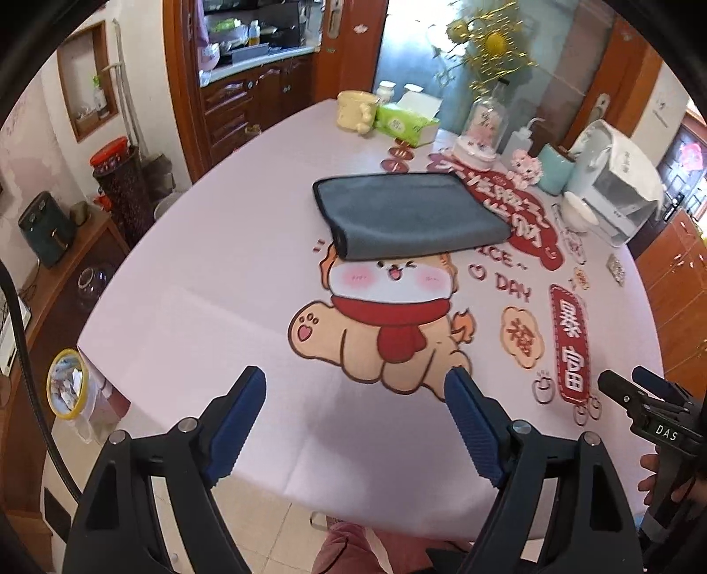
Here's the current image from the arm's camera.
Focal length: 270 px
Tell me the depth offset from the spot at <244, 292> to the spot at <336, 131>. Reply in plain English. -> The depth offset of the spot at <336, 131> relative to the spot at <244, 292> is 0.242 meters.
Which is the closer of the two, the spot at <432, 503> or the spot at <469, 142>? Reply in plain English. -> Measured from the camera, the closer of the spot at <432, 503> and the spot at <469, 142> is the spot at <432, 503>.
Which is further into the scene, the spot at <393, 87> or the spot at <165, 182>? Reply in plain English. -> Between the spot at <393, 87> and the spot at <165, 182>, the more distant from the lens is the spot at <165, 182>.
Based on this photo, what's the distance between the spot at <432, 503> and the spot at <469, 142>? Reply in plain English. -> The Euclidean distance from the spot at <432, 503> to the spot at <469, 142> measures 0.690 meters.
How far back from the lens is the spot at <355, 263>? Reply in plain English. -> The distance from the camera to the spot at <355, 263> is 0.345 meters.
